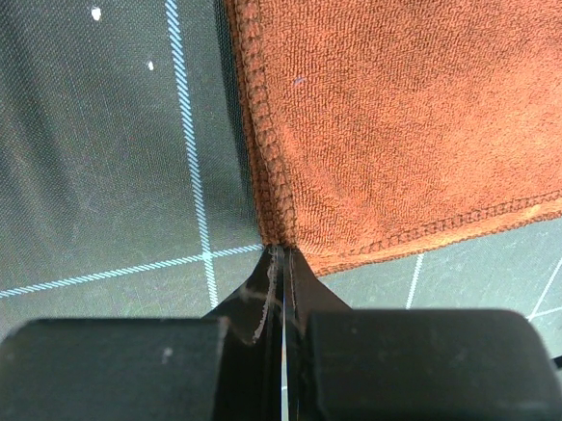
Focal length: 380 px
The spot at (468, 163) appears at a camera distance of 0.153 m.
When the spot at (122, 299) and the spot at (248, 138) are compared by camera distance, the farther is the spot at (122, 299).
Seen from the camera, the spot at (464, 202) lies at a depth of 0.163 m.
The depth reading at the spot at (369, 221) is 0.154 m.
